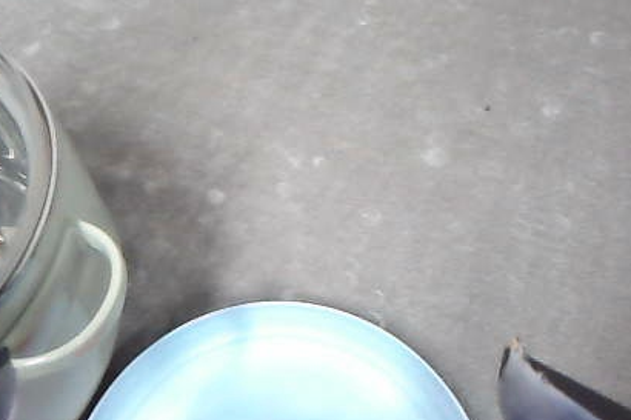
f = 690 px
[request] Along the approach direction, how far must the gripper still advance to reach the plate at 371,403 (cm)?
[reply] 18.7
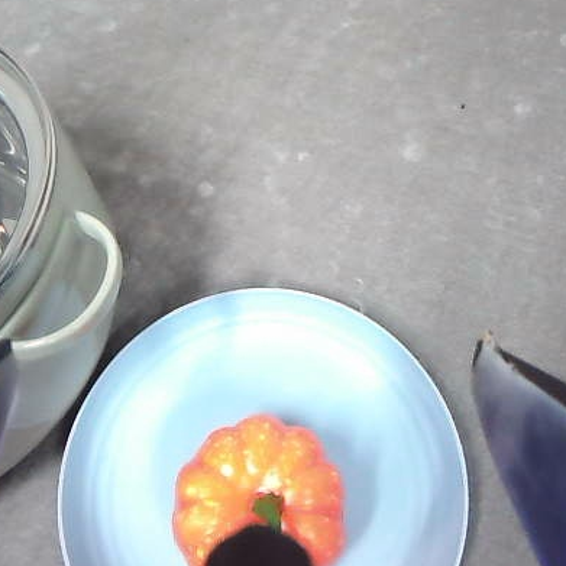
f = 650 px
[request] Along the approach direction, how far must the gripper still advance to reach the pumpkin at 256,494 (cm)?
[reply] 10.7
